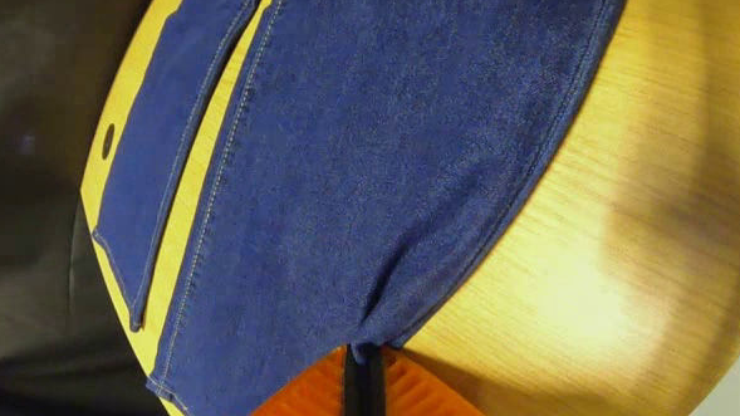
At what distance from the camera does the blue denim jeans at (402, 72) appear?
Answer: roughly 153 mm
Say the depth of point (117, 131).
Answer: roughly 484 mm
How long would a straight line from point (519, 220) to the blue denim jeans at (402, 72) be?
Answer: roughly 83 mm
Compute the depth of point (256, 49) in camera coordinates.
Answer: roughly 230 mm
How far is point (206, 289) from where the picture was taken?
Answer: roughly 228 mm
Say the depth of point (519, 220).
Answer: roughly 117 mm
dist point (224, 78) to point (274, 191)?
Answer: roughly 140 mm
